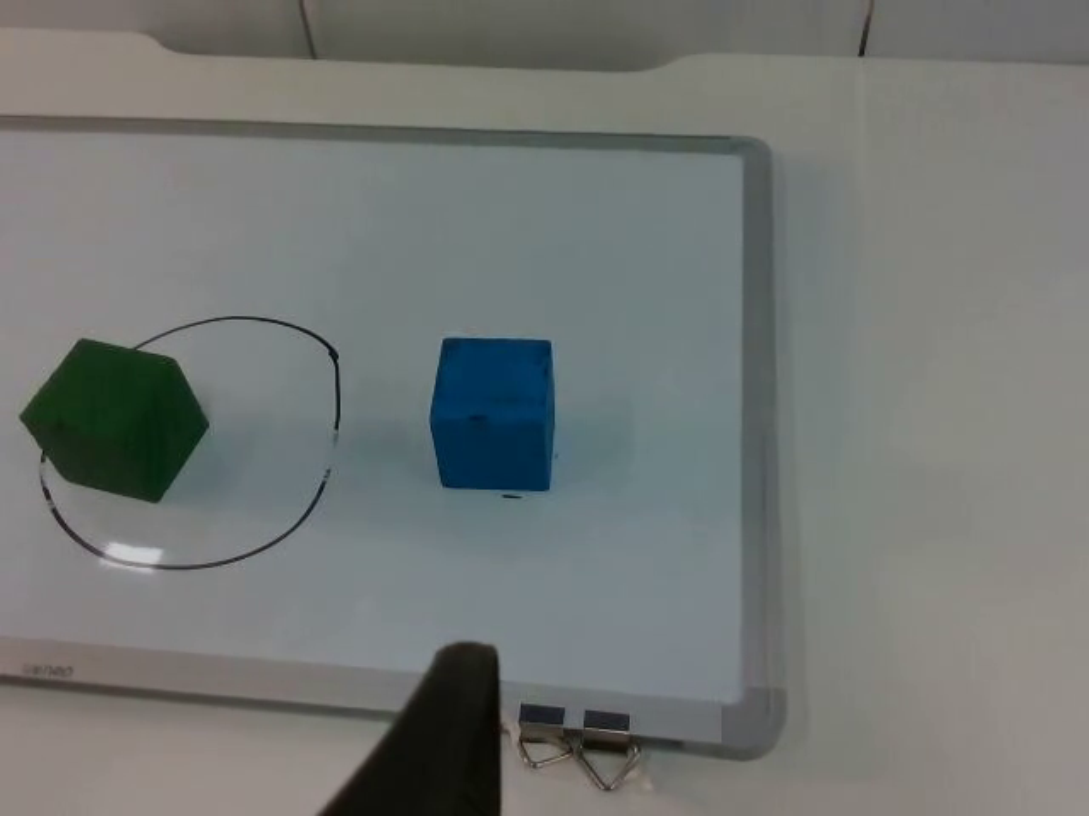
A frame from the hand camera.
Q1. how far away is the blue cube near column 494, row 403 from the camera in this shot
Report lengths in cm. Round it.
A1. 43 centimeters

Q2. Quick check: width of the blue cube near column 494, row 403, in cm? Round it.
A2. 5 centimeters

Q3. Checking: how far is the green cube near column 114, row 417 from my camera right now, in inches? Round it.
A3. 17 inches

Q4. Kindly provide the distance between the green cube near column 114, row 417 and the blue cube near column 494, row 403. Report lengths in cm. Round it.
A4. 16 centimeters

